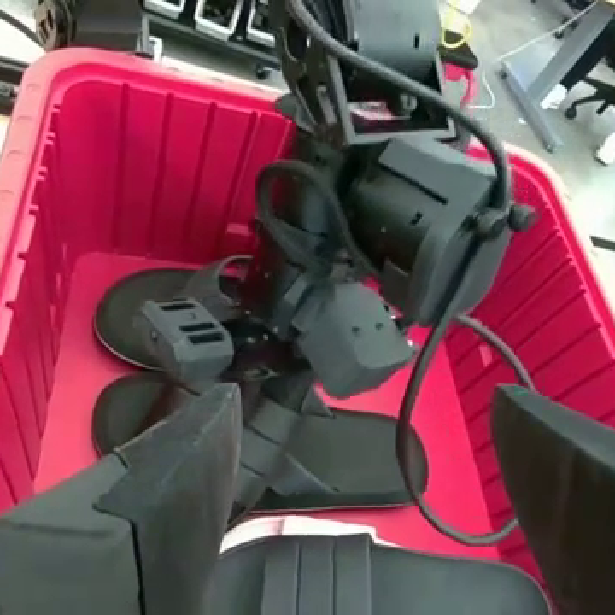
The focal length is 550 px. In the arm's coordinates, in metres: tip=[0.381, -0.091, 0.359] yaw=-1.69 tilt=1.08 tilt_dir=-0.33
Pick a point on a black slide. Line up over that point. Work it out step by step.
Black slide: at (284, 574)
Going straight down, the gripper lands: below the picture
Offset right in the picture: about 0.073 m
Offset up in the picture: about 0.032 m
Picture right, in the arm's axes = (cos(yaw), sin(yaw)) = (cos(-1.69), sin(-1.69)) = (-0.119, -0.993)
Picture up, in the arm's axes = (-sin(yaw), cos(yaw)) = (0.993, -0.119)
Move = offset right * picture right + offset up * picture up = 0.073 * (-0.119, -0.993) + 0.032 * (0.993, -0.119) = (0.023, -0.076) m
Target = tip + move = (0.381, -0.091) + (0.023, -0.076) = (0.404, -0.167) m
Length of the move = sqrt(0.023^2 + (-0.076)^2) = 0.079 m
Already lined up (within 0.02 m)? 0.079 >= 0.02, so no
